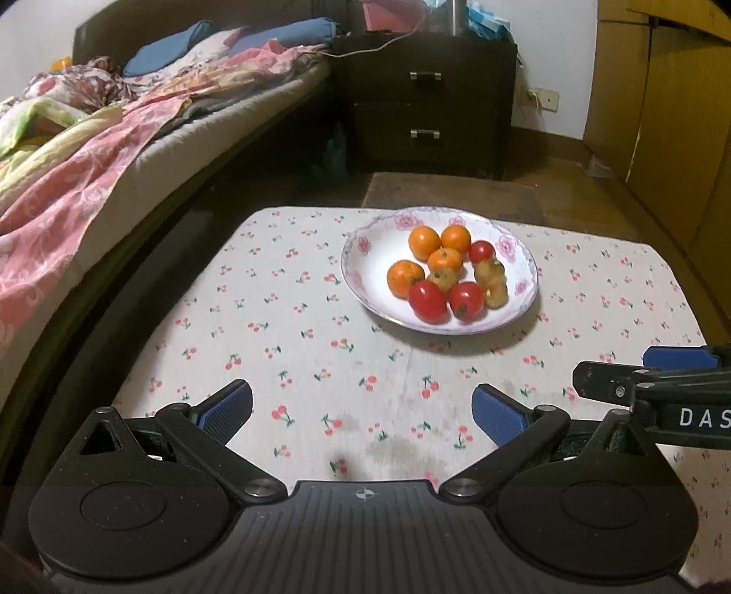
the dark two-drawer nightstand z-depth - 35.3in
the cherry-print tablecloth at (283, 347) distance from the spot at pixel (259, 438) - 3.2in
